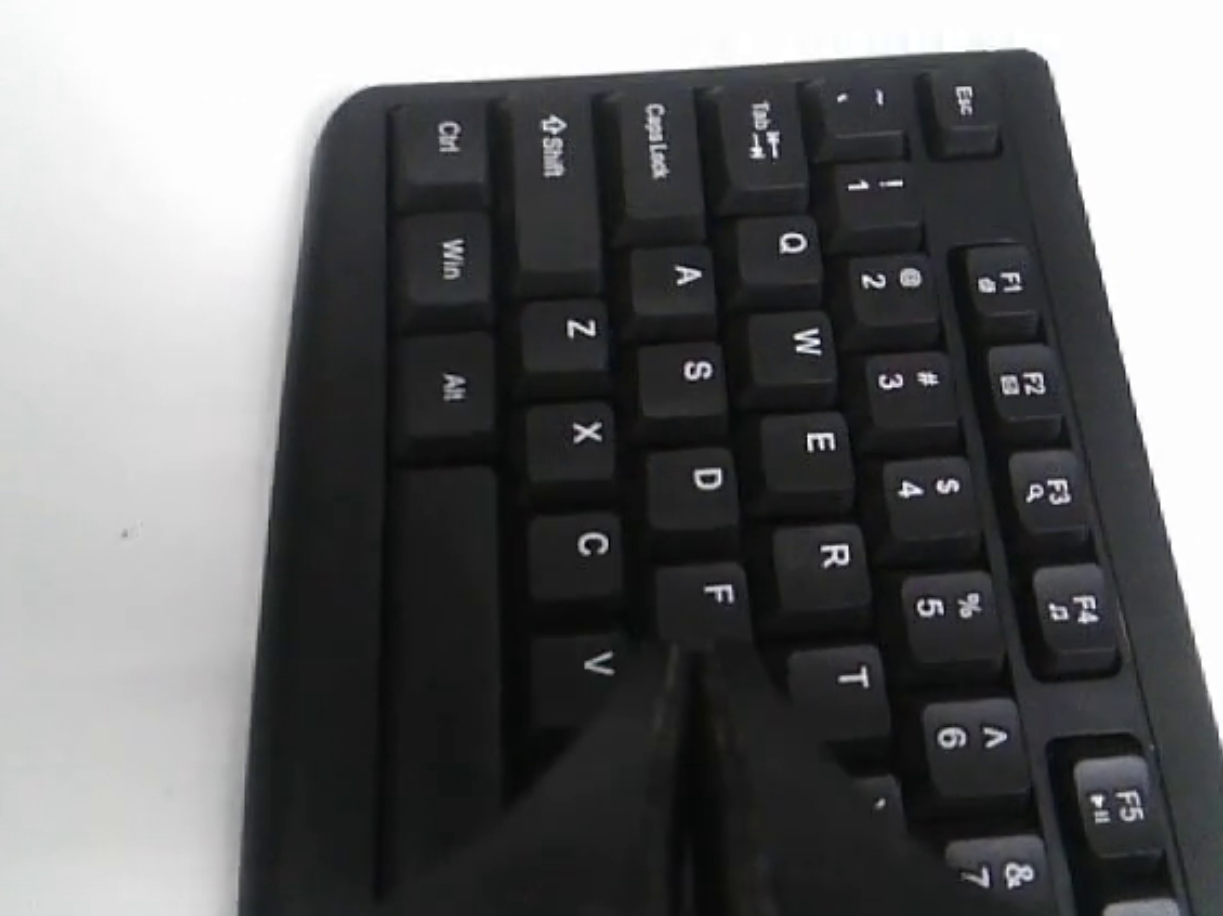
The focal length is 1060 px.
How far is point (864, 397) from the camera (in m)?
0.177
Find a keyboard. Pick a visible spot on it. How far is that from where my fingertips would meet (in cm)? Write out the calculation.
Where the fingertips would meet: pixel (692, 775), depth ≈ 12.0 cm
Keyboard: pixel (695, 356), depth ≈ 17.9 cm
Forward = object depth - fingertip depth = 17.9 - 12.0 = 5.9 cm
Right of the fingertips ≈ 0.1 cm
Down from the fingertips ≈ -5.4 cm
Total distance = √(forward² + right² + down²) = √(5.9² + 0.1² + (-5.4)²) = 8.0 cm
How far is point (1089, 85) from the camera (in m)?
0.227
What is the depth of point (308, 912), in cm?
15.1
